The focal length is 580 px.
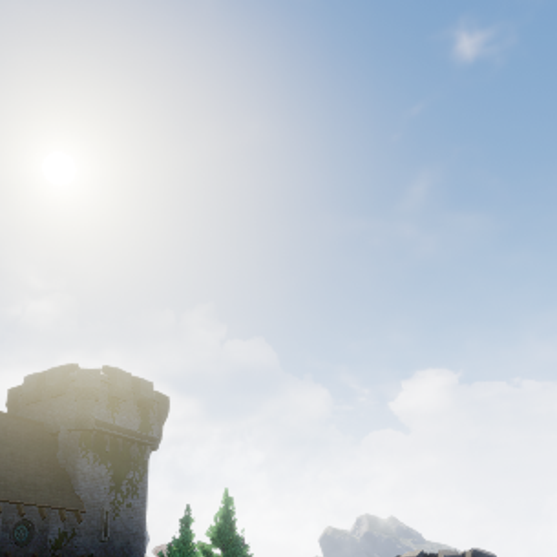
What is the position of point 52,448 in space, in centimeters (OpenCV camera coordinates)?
(-1346, 1028, 3299)

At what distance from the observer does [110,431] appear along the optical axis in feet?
112

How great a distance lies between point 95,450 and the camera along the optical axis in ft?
110

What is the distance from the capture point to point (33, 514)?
92.9 feet

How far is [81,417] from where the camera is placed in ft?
108

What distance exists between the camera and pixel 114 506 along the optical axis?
109 feet

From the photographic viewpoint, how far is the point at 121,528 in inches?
1304

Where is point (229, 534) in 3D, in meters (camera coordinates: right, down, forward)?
(-3.03, 15.65, 33.16)

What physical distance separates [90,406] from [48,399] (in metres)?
3.52

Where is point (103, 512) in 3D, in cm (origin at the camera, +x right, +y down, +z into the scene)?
(-1035, 1392, 3222)

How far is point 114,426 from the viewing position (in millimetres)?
34507

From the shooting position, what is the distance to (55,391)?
3442 centimetres

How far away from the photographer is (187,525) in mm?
29024
